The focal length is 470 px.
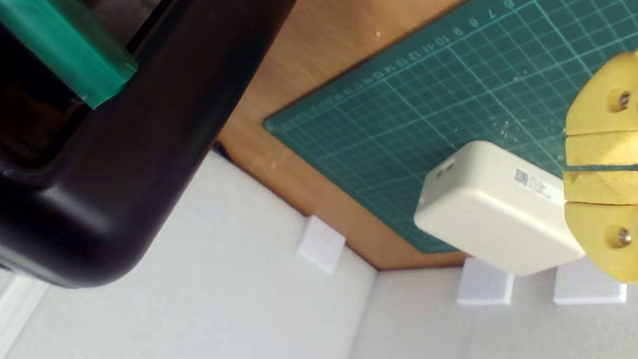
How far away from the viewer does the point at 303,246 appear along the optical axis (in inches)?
28.69

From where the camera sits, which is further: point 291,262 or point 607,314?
point 291,262

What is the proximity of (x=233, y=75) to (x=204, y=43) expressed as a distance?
0.028 metres

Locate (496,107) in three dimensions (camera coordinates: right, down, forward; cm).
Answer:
(15.2, -6.2, 42.3)

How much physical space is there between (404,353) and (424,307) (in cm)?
7.0

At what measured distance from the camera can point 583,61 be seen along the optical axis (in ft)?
1.171

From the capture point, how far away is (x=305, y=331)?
71.5 cm

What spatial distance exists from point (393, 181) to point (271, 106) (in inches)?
6.67

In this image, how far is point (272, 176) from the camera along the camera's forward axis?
0.691 m

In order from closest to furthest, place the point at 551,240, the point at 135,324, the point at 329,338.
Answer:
the point at 551,240
the point at 135,324
the point at 329,338

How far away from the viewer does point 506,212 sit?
1.454 ft

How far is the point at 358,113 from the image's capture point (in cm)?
50.1

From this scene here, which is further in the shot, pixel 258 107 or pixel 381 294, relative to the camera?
pixel 381 294

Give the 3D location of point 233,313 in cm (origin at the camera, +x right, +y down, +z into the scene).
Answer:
(-11.6, 18.1, 65.1)

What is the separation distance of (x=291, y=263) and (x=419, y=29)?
0.428 meters

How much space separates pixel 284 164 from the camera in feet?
2.130

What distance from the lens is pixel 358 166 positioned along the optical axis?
1.909 feet

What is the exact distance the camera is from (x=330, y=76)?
474 millimetres

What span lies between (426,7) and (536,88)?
0.109 m

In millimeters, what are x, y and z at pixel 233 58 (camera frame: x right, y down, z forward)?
(-50, -70, 279)

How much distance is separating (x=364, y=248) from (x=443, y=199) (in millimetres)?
324

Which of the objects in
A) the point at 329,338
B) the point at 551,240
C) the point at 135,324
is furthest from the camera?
the point at 329,338

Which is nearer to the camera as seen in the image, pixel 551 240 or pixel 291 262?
pixel 551 240
